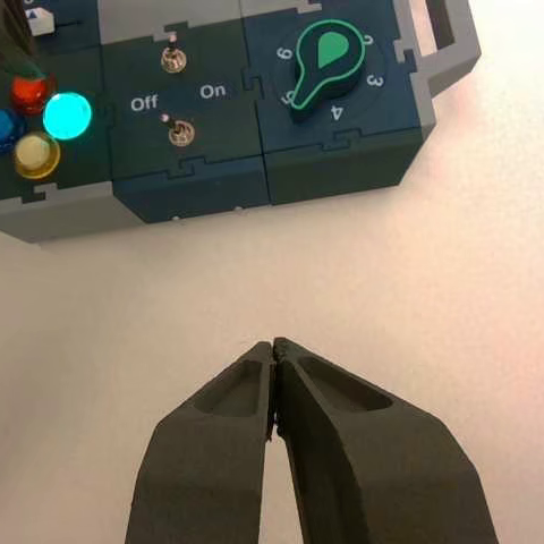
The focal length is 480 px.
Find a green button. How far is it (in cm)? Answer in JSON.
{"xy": [331, 48], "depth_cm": 28.9}
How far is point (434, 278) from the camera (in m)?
0.36
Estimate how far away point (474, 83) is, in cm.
38.9
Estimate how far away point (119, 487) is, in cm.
36.3
